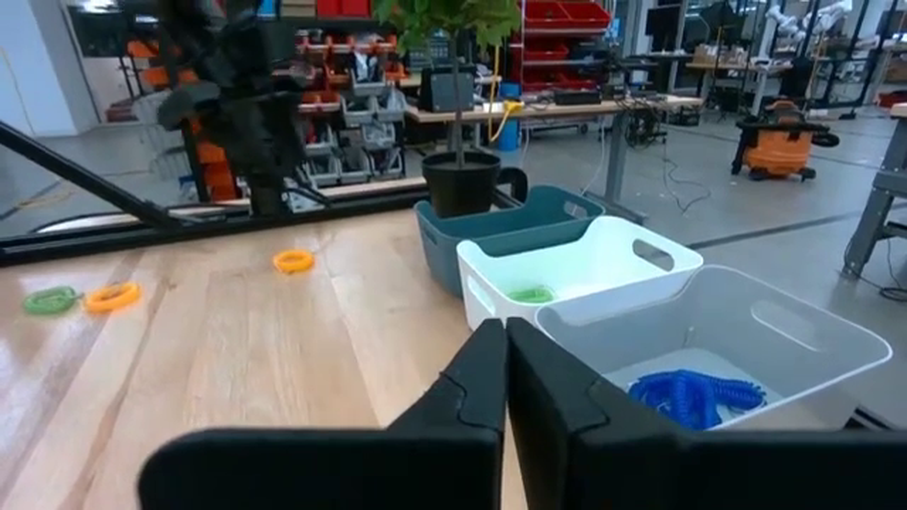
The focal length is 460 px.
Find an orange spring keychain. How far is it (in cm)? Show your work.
Pixel: (295, 261)
Edge pixels: (272, 262), (315, 262)
Span in the image = 315 − 272 = 43 px
True span ≈ 5.6 cm
Distance = focal length × true span ÷ span in the image = 460 × 5.6 ÷ 43 = 59.9 cm
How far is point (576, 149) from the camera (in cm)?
432.4
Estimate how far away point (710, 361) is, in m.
0.389
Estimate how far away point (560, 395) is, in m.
0.068
